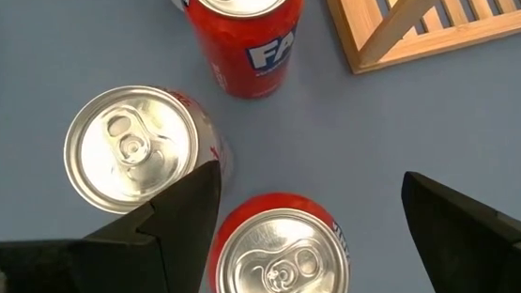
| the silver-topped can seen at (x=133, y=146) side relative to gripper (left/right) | left |
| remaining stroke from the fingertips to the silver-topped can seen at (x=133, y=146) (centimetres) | 2.0 |
